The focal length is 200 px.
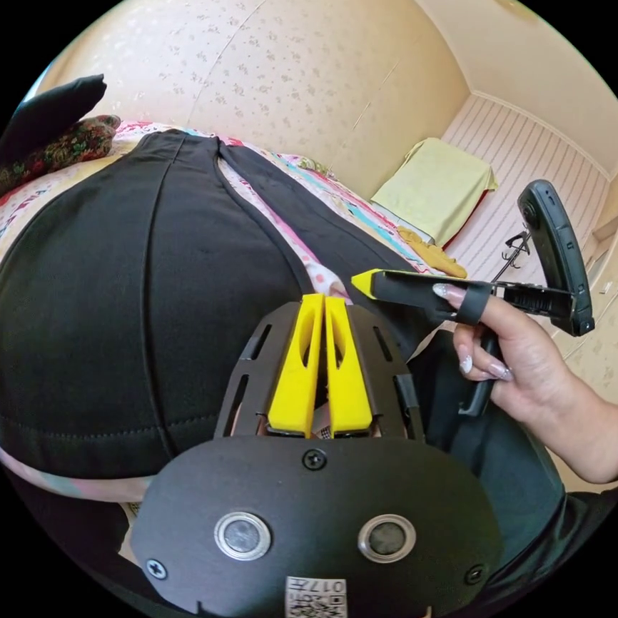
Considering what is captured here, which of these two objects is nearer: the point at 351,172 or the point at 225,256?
the point at 225,256

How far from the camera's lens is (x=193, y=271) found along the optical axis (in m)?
0.130

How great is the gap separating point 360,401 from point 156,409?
9.7 cm

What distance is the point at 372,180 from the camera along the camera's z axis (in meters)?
1.902

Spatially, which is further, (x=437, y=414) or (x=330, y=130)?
(x=330, y=130)

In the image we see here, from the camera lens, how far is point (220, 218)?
188 mm

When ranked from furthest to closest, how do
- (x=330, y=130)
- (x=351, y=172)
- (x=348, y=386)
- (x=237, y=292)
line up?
(x=351, y=172) → (x=330, y=130) → (x=237, y=292) → (x=348, y=386)

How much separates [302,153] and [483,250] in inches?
83.48

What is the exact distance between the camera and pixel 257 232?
0.672 ft

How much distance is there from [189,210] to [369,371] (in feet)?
0.722

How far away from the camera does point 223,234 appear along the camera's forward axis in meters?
0.173

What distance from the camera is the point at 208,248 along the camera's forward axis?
0.495ft

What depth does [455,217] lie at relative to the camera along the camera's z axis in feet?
5.235

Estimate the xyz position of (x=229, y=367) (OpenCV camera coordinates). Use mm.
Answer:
(-47, 34, 111)

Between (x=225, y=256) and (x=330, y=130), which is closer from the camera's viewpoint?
(x=225, y=256)

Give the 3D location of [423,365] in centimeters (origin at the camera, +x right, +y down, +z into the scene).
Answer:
(22.6, 11.3, 35.4)

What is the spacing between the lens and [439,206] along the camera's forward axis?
161.2cm

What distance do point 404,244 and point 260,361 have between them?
88.6cm

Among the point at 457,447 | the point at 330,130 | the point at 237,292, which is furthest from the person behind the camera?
the point at 330,130

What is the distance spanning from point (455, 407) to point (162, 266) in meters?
0.409

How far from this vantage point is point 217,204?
0.212 metres

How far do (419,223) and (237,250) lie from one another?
215.6 cm

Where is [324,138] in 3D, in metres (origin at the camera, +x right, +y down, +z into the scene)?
(0.107, -1.469, 1.376)
